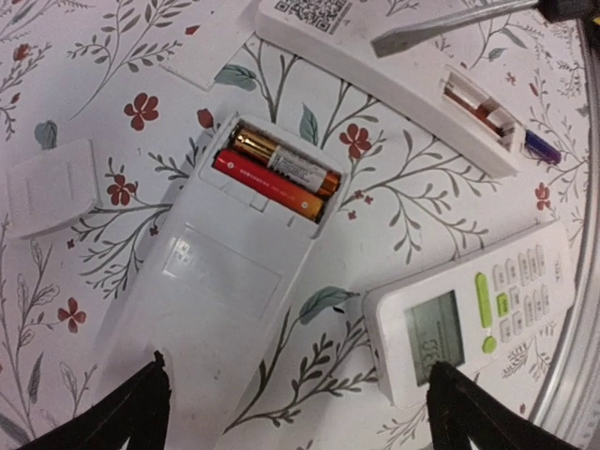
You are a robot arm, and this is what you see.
up-down alignment to the little white plastic battery lid, tool frame: Up: 52 mm
sideways alignment to the little white plastic battery lid: Left: 106 mm
the little white plastic battery lid distance along gripper axis: 43 mm
